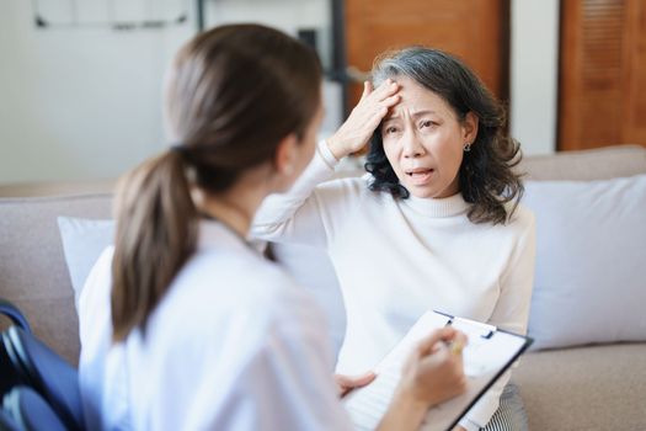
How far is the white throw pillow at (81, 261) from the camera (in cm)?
170.4
